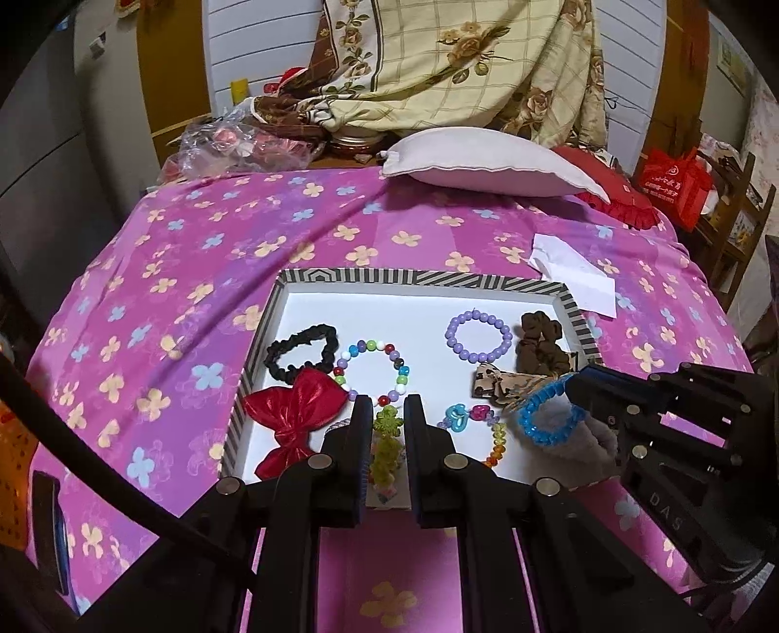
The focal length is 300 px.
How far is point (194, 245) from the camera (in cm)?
41.0
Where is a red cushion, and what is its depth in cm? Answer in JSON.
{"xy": [631, 207], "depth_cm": 50.2}
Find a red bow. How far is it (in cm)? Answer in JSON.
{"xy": [301, 409], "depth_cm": 22.5}
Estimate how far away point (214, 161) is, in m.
0.59
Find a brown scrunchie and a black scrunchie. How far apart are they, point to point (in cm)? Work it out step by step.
Brown scrunchie: pixel (539, 357), depth ≈ 26.3 cm
Black scrunchie: pixel (315, 332), depth ≈ 28.5 cm
Gap across the image ≈ 21.8 cm
Depth gap = 28.5 - 26.3 = 2.2 cm
Distance = √(gap across the image² + depth gap²) = √(21.8² + 2.2²) = 21.9 cm
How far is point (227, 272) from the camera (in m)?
0.35
